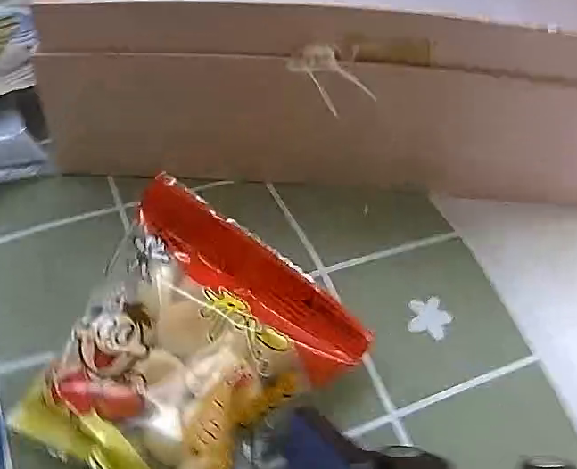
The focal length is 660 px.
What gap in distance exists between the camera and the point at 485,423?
6.63 inches

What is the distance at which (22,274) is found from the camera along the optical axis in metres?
0.192

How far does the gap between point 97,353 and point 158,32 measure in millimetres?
93

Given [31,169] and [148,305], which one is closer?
[148,305]

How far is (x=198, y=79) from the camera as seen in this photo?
0.630ft

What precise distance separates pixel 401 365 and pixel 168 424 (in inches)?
2.73

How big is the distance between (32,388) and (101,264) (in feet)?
0.150

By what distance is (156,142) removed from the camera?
210 millimetres

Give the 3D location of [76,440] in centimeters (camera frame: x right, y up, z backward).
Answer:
(-4.8, -4.8, -14.3)

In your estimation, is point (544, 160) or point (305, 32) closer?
point (305, 32)

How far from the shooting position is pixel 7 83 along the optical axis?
8.64 inches

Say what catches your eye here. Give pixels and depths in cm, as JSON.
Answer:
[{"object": "pink box", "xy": [349, 106], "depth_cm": 19.7}, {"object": "red-topped cartoon snack bag", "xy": [206, 365], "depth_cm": 14.2}]

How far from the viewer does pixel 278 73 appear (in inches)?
7.47

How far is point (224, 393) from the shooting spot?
0.467 feet

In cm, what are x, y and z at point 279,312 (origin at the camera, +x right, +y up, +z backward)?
(-0.2, -1.8, -15.6)

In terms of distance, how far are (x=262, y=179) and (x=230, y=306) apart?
80 mm

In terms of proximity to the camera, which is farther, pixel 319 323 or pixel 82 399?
pixel 319 323

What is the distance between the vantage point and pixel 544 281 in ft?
0.658
